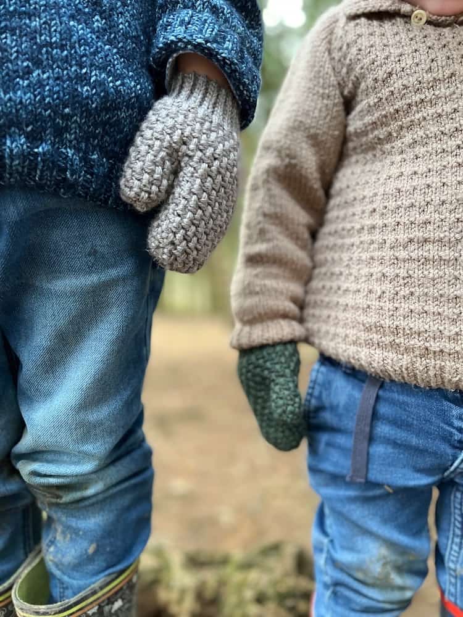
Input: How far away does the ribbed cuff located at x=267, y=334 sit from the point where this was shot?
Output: 850 millimetres
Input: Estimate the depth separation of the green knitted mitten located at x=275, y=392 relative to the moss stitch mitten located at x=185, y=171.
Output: 127 millimetres
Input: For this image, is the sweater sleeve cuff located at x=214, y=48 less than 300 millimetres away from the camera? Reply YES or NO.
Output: NO
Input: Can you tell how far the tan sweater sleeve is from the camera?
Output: 876 millimetres
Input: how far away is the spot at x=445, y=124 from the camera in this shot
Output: 777 millimetres
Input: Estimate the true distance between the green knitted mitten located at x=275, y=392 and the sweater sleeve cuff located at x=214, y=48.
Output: 293 millimetres
